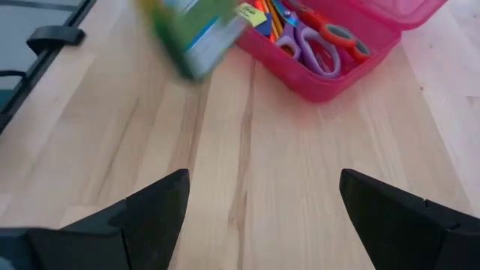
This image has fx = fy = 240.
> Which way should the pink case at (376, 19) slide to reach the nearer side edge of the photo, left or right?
right
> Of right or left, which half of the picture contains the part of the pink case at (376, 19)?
right
